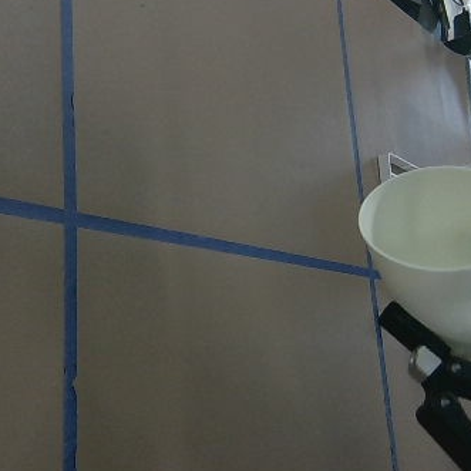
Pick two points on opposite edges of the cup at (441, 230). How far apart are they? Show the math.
Physical size ~ 8.7 cm
Edge pixels: (434, 332), (446, 166)
Size in pixels = sqrt((446 - 434)**2 + (332 - 166)**2) = 166 px
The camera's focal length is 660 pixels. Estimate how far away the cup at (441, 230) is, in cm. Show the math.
Depth = focal length * physical size / size in pixels = 660 * 8.7 / 166 = 34.6 cm
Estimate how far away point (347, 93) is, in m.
0.761
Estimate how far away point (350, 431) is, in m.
0.611
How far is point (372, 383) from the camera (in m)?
0.658
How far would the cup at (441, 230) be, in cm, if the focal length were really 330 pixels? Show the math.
Depth = focal length * physical size / size in pixels = 330 * 8.7 / 166 = 17.3 cm
